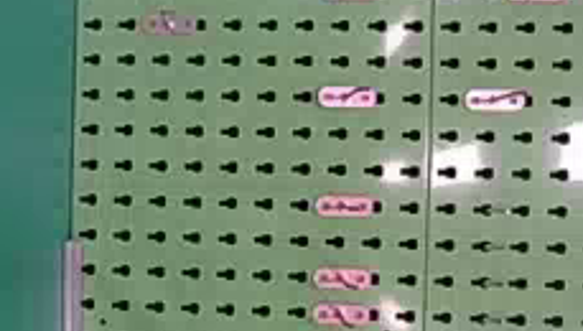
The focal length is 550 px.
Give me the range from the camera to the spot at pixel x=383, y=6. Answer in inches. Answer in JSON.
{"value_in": 30.9}

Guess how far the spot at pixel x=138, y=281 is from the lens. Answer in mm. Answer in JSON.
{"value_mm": 750}

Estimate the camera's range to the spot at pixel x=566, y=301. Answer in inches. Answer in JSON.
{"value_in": 30.8}

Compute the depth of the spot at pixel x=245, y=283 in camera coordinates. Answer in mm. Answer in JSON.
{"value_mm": 758}

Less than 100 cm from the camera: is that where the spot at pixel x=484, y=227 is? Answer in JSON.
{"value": true}

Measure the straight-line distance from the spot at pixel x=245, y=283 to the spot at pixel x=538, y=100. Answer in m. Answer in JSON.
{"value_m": 0.470}

